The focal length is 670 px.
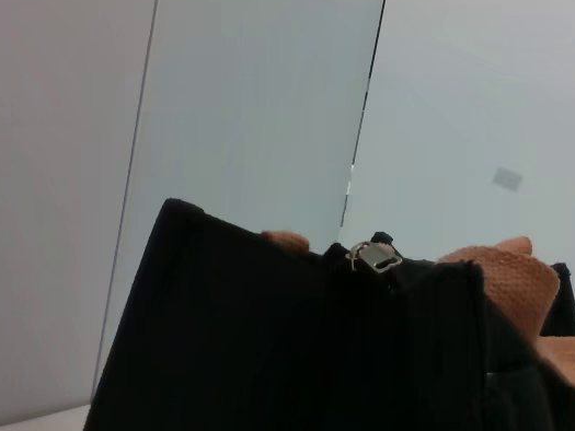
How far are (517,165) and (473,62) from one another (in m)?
0.139

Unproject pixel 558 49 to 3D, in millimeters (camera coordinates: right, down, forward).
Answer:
(311, -191, 781)

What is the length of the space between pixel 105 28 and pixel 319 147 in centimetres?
35.6

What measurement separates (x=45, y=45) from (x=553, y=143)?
563mm

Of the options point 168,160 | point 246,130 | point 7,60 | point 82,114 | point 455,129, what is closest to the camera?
point 7,60

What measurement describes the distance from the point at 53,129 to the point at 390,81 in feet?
1.649

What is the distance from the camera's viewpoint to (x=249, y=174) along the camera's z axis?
2.351ft

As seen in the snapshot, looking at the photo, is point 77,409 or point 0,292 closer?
point 0,292

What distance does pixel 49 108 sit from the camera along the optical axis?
495 mm

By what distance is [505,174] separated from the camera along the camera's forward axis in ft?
2.629

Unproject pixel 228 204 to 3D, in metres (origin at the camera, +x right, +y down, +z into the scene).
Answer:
(-0.062, -0.012, 0.694)

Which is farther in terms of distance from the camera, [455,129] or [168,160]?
[455,129]

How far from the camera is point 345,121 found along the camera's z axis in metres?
0.866

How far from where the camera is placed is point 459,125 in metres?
0.832

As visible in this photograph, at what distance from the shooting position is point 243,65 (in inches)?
26.56

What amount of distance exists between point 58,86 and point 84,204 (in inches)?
3.73

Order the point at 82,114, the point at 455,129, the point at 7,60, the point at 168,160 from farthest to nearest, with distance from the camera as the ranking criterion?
the point at 455,129, the point at 168,160, the point at 82,114, the point at 7,60

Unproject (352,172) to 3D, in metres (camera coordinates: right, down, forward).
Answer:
(0.087, -0.058, 0.902)

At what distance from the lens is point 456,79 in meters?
0.838

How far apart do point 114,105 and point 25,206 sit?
11.1 centimetres

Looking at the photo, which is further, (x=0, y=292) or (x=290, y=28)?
(x=290, y=28)

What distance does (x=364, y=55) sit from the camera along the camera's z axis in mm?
875

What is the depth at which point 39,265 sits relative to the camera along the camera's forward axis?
513 millimetres
